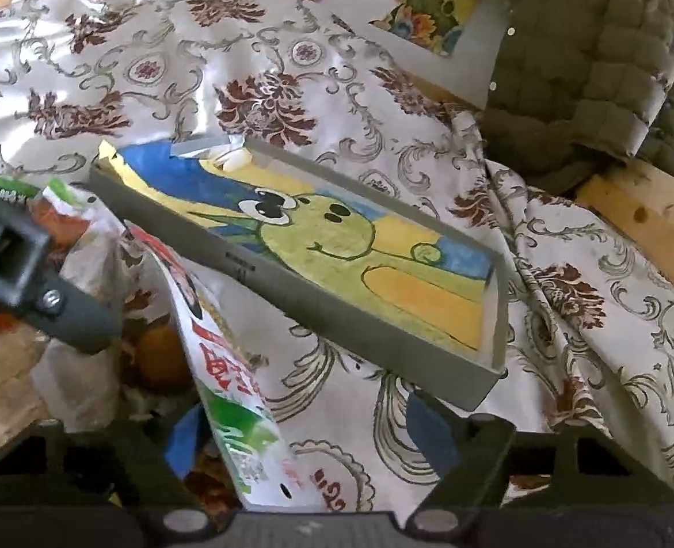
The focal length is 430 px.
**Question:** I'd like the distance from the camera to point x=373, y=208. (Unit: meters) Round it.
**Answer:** 0.49 meters

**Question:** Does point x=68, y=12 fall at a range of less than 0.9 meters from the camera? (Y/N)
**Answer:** Y

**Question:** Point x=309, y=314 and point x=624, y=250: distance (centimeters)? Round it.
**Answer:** 44 centimeters

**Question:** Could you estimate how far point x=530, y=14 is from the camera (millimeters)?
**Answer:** 723 millimeters

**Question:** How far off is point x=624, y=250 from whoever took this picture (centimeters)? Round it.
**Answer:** 46 centimeters

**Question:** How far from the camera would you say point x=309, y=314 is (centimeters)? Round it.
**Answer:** 27 centimeters

